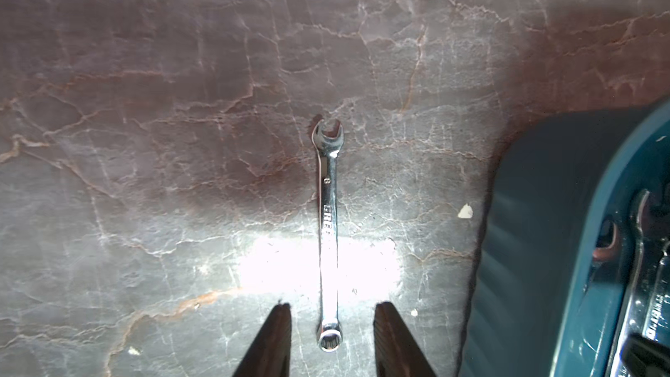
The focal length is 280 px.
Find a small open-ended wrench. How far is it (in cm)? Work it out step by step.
Position in the image: (328, 145)
Edge pixels: (327, 135), (327, 351)
Size in pixels = 351 − 135 = 216 px
Real size ≈ 11.6 cm
Depth = focal length × real size ÷ size in pixels = 280 × 11.6 ÷ 216 = 15.0 cm
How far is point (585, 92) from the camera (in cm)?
16.3
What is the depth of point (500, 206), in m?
0.148
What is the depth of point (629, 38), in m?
0.162
